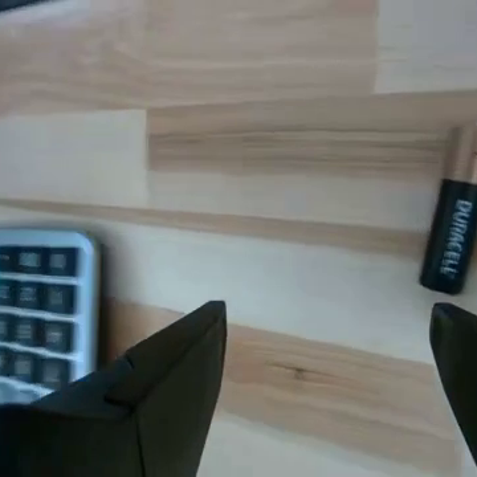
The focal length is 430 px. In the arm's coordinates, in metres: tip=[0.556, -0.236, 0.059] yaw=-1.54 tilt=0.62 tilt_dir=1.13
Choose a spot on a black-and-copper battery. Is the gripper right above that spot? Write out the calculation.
Black-and-copper battery: pixel (472, 151)
Going straight down, the gripper lands at: (382, 293)
Gap right in the picture: about 0.027 m
Gap up in the picture: about 0.043 m
Picture right, in the arm's axes = (cos(yaw), sin(yaw)) = (cos(-1.54), sin(-1.54)) = (0.031, -1.000)
Picture up, in the arm's axes = (-sin(yaw), cos(yaw)) = (1.000, 0.031)
Move = gap right * picture right + gap up * picture up = 0.027 * (0.031, -1.000) + 0.043 * (1.000, 0.031) = (0.044, -0.026) m
Goal = tip + move = (0.556, -0.236) + (0.044, -0.026) = (0.600, -0.262) m
Distance to move = sqrt(0.044^2 + (-0.026)^2) = 0.051 m
Lined up (within 0.02 m)? 0.051 >= 0.02, so no
